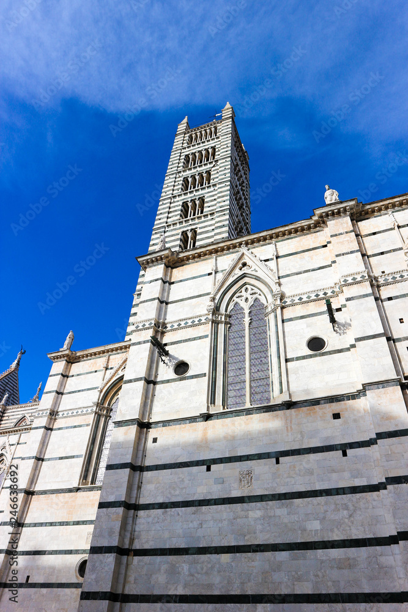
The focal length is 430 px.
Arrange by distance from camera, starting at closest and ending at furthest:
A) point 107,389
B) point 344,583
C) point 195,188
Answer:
point 344,583 → point 107,389 → point 195,188

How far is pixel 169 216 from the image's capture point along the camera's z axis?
27.4m

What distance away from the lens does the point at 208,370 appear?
13914 mm

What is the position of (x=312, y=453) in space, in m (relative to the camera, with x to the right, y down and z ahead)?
(2.79, 3.79, 11.08)

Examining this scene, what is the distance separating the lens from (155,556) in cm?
1105

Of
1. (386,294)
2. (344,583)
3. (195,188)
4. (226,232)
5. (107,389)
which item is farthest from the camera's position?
(195,188)

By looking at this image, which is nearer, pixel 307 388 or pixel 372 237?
pixel 307 388

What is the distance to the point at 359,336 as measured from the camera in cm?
1213

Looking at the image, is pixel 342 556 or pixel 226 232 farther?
pixel 226 232

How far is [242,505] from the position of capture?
1101 centimetres

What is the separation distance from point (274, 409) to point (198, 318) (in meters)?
4.73

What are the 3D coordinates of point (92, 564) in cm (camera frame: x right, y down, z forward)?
(-287, 666, 1109)

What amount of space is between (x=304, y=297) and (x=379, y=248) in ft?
9.80

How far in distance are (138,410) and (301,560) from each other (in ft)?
20.5

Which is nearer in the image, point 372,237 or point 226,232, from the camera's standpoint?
point 372,237

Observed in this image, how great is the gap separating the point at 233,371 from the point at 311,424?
330 cm

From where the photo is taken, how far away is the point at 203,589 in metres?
10.2

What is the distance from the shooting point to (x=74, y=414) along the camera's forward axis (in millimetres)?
18391

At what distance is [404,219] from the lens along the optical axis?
1468cm

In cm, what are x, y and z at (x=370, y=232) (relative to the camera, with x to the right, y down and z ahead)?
(572, -254, 1480)

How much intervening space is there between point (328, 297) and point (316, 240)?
108 inches

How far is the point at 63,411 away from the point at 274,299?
34.8ft

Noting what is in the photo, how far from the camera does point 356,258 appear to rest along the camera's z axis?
13844 mm
